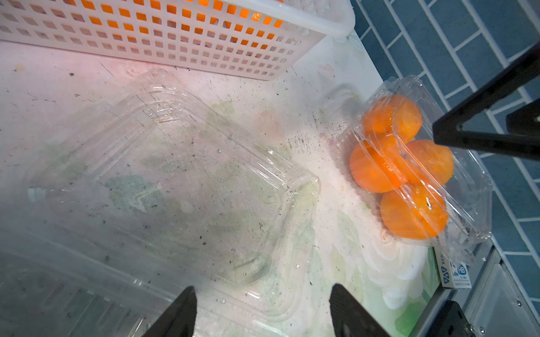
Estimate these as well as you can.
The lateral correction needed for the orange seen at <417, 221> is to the right.
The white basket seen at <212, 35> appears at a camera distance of 17.8 centimeters.
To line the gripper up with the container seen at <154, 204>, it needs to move 9.7 centimeters to the left.
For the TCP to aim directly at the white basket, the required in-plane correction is 4.8 centimeters to the left and 12.1 centimeters up.
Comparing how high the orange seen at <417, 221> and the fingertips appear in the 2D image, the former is higher.
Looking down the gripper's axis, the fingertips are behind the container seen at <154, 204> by 7.8 centimeters.
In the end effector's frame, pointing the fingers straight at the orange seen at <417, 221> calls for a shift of 19.0 centimeters to the right and 6.1 centimeters down.
